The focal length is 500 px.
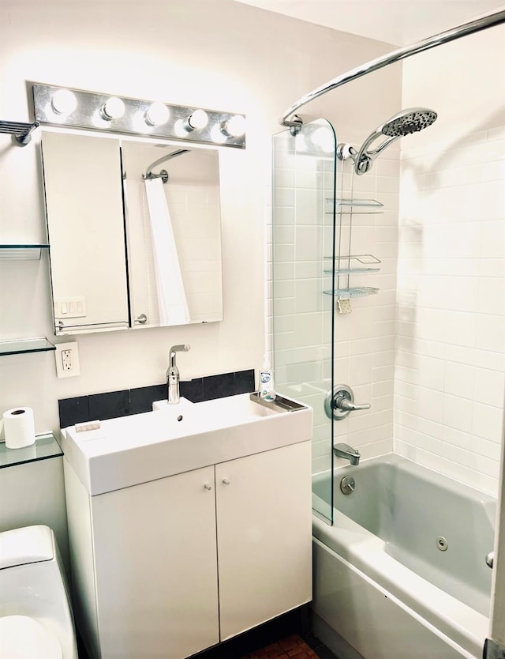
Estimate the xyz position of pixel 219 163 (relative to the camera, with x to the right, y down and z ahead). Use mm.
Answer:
(-134, -678, 2033)

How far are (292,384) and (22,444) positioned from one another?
111cm

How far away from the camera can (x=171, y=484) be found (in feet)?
5.36

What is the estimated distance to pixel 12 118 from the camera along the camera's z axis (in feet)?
5.36

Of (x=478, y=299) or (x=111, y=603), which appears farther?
(x=478, y=299)

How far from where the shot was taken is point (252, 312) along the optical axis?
2209 mm

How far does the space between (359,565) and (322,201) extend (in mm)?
1390

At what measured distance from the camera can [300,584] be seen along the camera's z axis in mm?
1959

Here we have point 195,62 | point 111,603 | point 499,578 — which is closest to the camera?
point 499,578

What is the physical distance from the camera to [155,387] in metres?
2.00

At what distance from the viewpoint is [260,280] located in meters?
2.22

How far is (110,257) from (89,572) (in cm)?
107

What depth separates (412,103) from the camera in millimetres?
2473

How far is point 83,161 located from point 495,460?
209cm

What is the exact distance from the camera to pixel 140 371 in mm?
1964

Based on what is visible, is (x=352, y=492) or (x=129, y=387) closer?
(x=129, y=387)

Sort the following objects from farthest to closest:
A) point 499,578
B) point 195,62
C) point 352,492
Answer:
point 352,492 > point 195,62 > point 499,578

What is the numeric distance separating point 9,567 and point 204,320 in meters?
1.09

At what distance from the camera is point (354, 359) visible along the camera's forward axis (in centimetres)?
254

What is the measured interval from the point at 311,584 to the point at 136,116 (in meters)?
1.94

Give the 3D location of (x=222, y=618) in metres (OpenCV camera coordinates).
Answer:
(-0.11, 1.04, 1.78)

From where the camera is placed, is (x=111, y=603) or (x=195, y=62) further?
(x=195, y=62)

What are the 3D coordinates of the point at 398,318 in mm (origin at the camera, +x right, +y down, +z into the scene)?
(779, -61, 2639)
